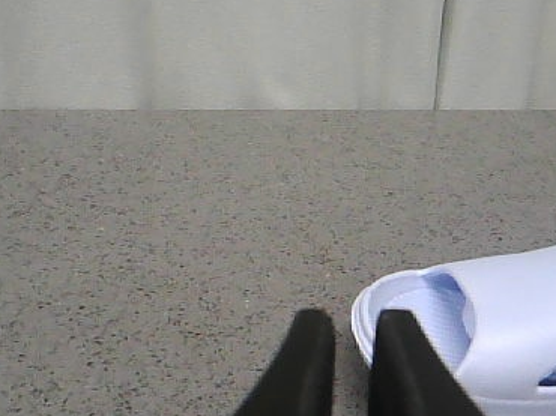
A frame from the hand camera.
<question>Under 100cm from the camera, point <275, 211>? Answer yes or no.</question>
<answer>Yes</answer>
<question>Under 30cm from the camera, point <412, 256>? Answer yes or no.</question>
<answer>No</answer>
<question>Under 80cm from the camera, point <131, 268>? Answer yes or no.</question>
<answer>Yes</answer>
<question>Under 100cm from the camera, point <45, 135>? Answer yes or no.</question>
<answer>Yes</answer>
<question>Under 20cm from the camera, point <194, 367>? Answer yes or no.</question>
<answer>No</answer>
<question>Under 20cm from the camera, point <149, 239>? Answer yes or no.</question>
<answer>No</answer>
